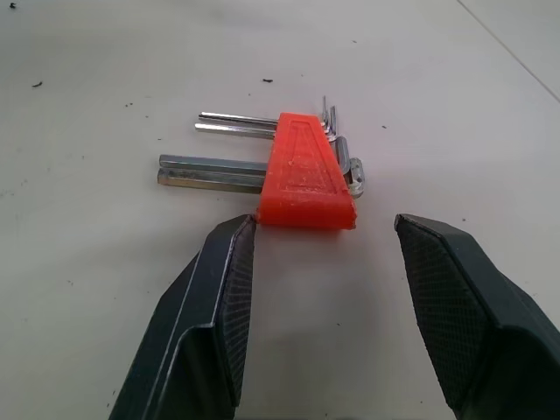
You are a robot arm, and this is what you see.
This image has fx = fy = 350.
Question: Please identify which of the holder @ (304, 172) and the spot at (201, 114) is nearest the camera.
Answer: holder @ (304, 172)

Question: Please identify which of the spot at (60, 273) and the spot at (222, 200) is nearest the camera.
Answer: spot at (60, 273)

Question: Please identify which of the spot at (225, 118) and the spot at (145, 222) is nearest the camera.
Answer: spot at (145, 222)

